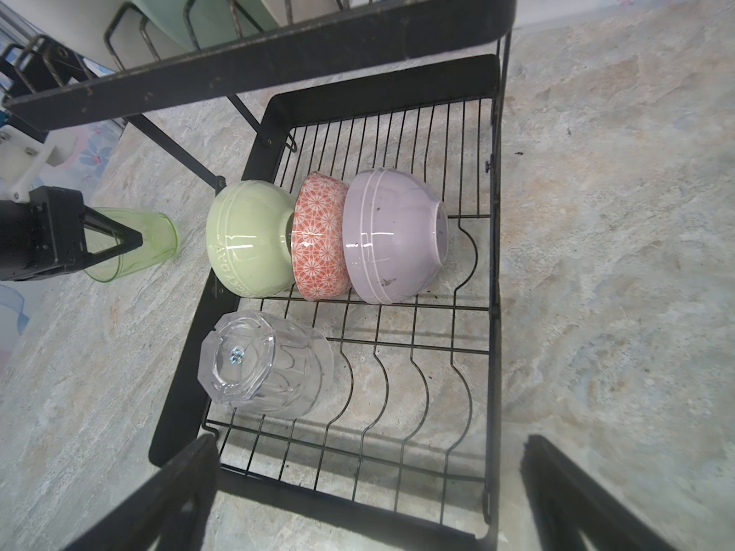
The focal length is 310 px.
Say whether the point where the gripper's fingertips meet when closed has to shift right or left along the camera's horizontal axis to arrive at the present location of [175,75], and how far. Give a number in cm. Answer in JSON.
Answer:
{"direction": "left", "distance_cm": 8.2}

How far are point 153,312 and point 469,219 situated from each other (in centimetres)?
43.2

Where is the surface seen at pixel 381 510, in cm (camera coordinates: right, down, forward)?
(1.2, 17.5, 24.4)

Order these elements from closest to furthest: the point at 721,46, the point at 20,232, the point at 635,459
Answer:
the point at 635,459, the point at 20,232, the point at 721,46

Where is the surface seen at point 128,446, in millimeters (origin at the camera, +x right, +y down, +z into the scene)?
(-282, 189, 368)

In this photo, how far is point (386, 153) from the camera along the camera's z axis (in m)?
0.386

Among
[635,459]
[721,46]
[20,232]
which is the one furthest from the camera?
[721,46]

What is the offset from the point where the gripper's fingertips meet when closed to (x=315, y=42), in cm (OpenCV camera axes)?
(-1.8, -12.9, 1.7)

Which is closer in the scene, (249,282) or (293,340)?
(293,340)

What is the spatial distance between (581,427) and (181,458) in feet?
0.897

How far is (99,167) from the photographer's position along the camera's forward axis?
26.73 inches

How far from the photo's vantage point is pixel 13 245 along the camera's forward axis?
0.260 metres

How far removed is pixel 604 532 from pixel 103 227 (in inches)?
16.89

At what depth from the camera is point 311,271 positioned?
0.257 metres

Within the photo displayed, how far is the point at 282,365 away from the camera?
23.8 cm

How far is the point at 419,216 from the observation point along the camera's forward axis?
0.233 metres

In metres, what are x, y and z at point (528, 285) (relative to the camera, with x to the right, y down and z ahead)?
(0.152, 0.009, 0.289)

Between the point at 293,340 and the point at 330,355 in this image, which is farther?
the point at 330,355

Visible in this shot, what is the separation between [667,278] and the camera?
25.5cm

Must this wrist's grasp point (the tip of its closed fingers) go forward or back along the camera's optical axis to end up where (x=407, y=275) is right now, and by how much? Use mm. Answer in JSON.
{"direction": "forward", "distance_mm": 145}

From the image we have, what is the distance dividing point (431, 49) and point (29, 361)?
2.257 feet

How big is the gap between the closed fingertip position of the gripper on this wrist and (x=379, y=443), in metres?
0.209

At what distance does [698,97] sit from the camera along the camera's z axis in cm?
30.2

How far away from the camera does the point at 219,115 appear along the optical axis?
21.85 inches

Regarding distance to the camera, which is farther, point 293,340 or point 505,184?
point 505,184

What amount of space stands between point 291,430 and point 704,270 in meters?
0.378

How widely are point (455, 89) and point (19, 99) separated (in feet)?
1.183
